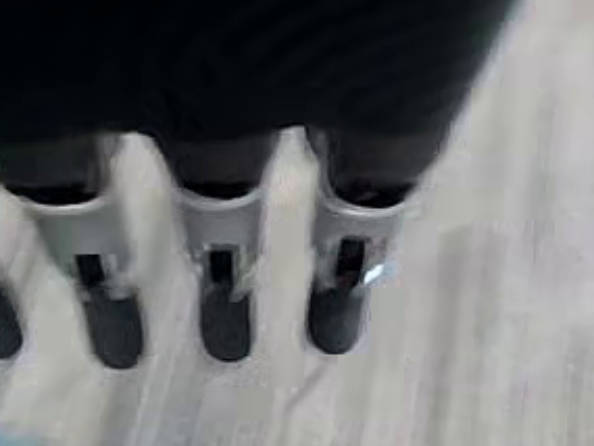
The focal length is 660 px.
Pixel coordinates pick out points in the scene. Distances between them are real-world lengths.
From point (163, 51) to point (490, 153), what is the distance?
0.654 metres

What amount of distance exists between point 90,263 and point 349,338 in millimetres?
70

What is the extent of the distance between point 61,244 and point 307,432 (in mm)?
486

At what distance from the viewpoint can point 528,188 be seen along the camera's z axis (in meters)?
0.656

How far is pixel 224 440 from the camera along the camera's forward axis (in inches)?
22.54

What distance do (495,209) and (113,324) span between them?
558mm

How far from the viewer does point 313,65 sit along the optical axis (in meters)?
0.058

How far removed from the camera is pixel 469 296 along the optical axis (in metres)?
0.623

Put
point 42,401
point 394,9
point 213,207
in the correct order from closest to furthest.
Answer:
point 394,9
point 213,207
point 42,401

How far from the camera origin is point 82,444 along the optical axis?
55.9 centimetres

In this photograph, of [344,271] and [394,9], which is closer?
[394,9]

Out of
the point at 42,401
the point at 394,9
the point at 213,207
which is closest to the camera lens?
the point at 394,9

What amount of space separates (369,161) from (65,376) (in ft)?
1.858

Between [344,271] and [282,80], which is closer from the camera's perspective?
[282,80]

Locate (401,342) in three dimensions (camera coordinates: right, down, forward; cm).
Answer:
(9.7, 11.2, 60.3)

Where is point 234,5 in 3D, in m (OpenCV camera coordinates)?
(-0.005, -0.015, 0.052)

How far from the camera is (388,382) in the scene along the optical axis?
0.586m

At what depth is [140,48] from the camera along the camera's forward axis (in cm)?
5.5

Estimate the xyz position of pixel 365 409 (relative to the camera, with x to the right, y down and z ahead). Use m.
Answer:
(0.062, 0.169, 0.576)

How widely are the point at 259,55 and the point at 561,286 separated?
0.620m

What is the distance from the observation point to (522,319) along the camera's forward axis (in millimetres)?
609

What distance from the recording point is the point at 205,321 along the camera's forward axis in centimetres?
15.1

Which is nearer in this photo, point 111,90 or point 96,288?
point 111,90
